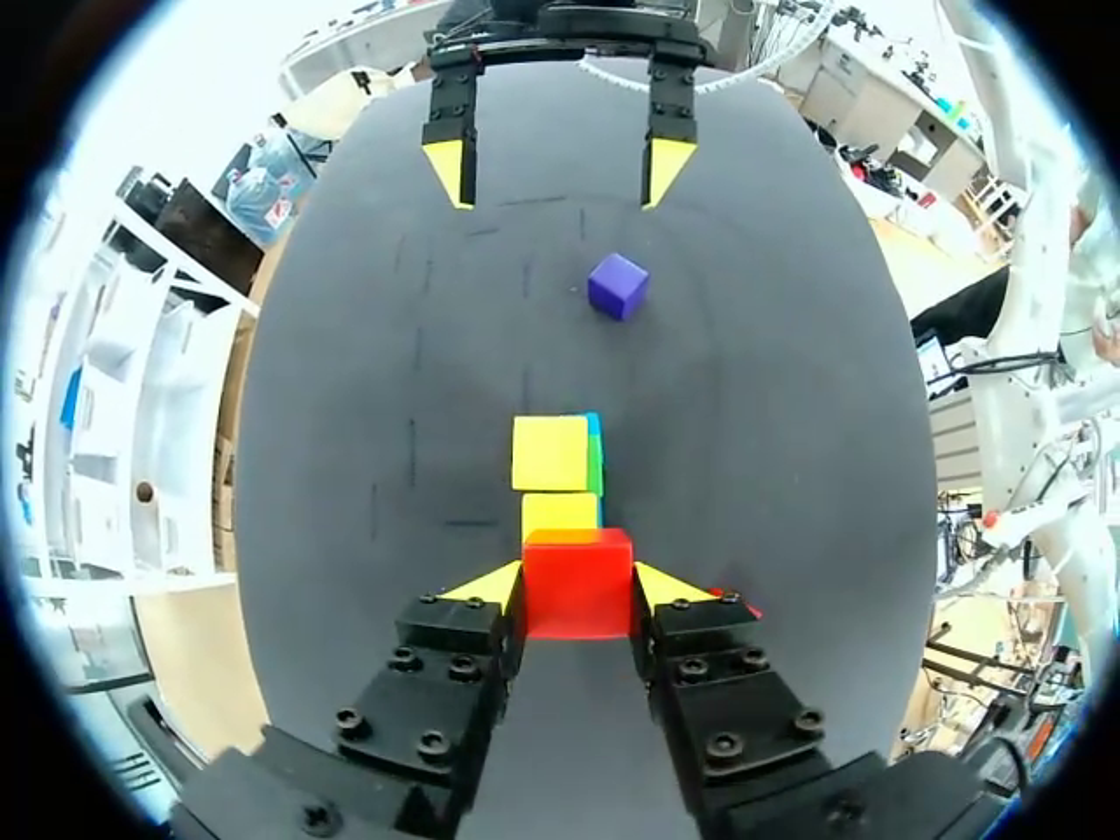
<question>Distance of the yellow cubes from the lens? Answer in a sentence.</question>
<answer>In camera coordinates, the yellow cubes has a depth of 15.0 cm.</answer>
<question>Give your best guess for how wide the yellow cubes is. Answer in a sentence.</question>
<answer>A grasp on the yellow cubes requires a jaw opening of about 3.0 cm.</answer>
